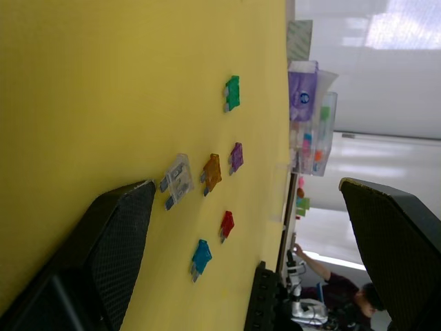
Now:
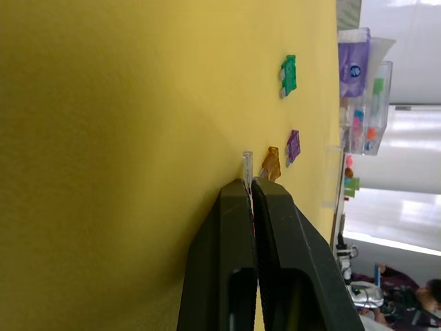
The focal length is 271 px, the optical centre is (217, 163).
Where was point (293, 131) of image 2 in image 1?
[236, 143]
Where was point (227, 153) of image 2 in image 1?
[167, 152]
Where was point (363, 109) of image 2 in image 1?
[311, 133]
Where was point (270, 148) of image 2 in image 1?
[212, 155]
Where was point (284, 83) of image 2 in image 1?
[228, 99]
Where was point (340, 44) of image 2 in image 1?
[291, 73]
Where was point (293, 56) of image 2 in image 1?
[237, 77]
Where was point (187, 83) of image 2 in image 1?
[132, 87]
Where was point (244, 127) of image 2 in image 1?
[186, 132]
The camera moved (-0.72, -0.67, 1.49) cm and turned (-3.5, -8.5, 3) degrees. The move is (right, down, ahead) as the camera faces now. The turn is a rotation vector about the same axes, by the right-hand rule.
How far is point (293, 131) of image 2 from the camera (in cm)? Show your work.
Match in image 1: (236, 143)
Lens distortion: small
With the camera's turn undone = (236, 143) rotated by (3.5, 8.5, -3) degrees = (276, 124)
Disparity in x = 276 − 293 = -17 px
Pixels from centre = 276 − 217 = 59 px
Depth = (focal length × move right − pixels from centre × move ahead) / disparity = (271 × (-0.72) − 59 × 1.49) / (-17) = (-195.12 − 87.91) / (-17) = -283.03 / (-17) = 16.6 cm
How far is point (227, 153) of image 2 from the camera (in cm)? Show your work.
Match in image 1: (167, 152)
Lens distortion: small
With the camera's turn undone = (167, 152) rotated by (3.5, 8.5, -3) degrees = (207, 137)
Disparity in x = 207 − 227 = -20 px
Pixels from centre = 207 − 217 = -10 px
Depth = (focal length × move right − pixels from centre × move ahead) / disparity = (271 × (-0.72) − (-10) × 1.49) / (-20) = (-195.12 − (-14.9)) / (-20) = -180.22 / (-20) = 9.0 cm
